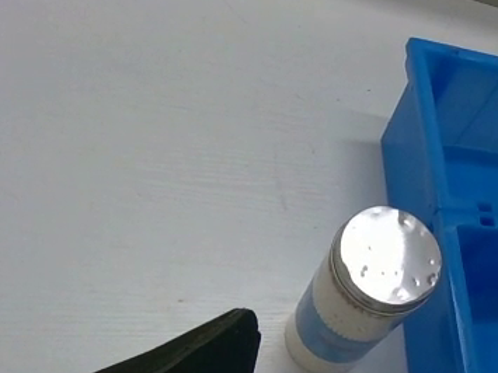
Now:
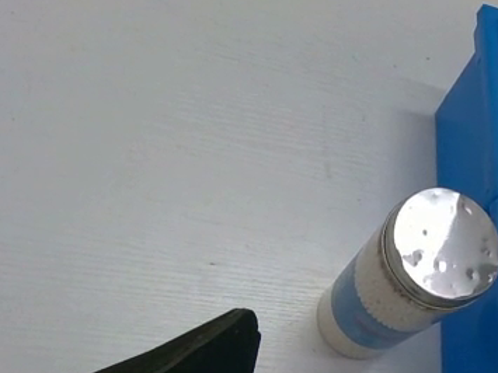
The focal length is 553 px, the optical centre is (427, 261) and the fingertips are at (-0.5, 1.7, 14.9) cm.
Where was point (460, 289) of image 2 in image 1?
[407, 295]
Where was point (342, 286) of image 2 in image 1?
[304, 307]
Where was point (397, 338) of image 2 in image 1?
[361, 350]
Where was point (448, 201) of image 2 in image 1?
[387, 217]
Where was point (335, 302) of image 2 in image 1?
[300, 323]
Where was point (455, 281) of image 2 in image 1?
[401, 288]
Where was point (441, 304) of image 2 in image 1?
[391, 311]
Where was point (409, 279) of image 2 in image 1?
[360, 291]
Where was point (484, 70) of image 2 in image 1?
[417, 97]
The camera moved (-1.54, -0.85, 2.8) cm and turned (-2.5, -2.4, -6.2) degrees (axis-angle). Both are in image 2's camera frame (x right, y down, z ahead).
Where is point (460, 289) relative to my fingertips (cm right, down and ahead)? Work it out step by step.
Match in image 1: (407, 295)
Lens distortion: small
With the camera's turn undone = (407, 295) rotated by (2.5, 2.4, 6.2) degrees = (428, 270)
Parallax in x = 428 - 460 = -32 px
Pixels from centre = 428 - 427 = 1 px
Depth = (focal length * move right - pixels from centre * move ahead) / parallax = (553 * (-1.54) - 1 * 2.8) / (-32) = (-851.62 - 2.8) / (-32) = -854.42 / (-32) = 26.7 cm
Right of the camera = (x - centre x) * depth / focal length = (460 - 427) * 26.7 / 553 = 1.6 cm
Down from the camera = (y - centre y) * depth / focal length = (289 - 261) * 26.7 / 553 = 1.4 cm
Offset = (right, down, depth) - fingertips = (1.6, 1.4, 26.7) - (-0.5, 1.7, 14.9) = (2.1, -0.3, 11.8) cm
Is that point where the fingertips would close? no
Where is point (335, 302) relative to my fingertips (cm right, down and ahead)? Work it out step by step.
Match in image 1: (300, 323)
Lens distortion: small
With the camera's turn undone = (300, 323) rotated by (2.5, 2.4, 6.2) degrees = (320, 286)
Parallax in y = 286 - 302 = -16 px
Pixels from centre = 286 - 261 = 25 px
Depth = (focal length * move down - pixels from centre * move ahead) / parallax = (553 * (-0.85) - 25 * 2.8) / (-16) = (-470.05 - 70) / (-16) = -540.05 / (-16) = 33.8 cm
Right of the camera = (x - centre x) * depth / focal length = (335 - 427) * 33.8 / 553 = -5.6 cm
Down from the camera = (y - centre y) * depth / focal length = (302 - 261) * 33.8 / 553 = 2.5 cm
Offset = (right, down, depth) - fingertips = (-5.6, 2.5, 33.8) - (-0.5, 1.7, 14.9) = (-5.1, 0.8, 18.9) cm
Is that point where the fingertips would close? no
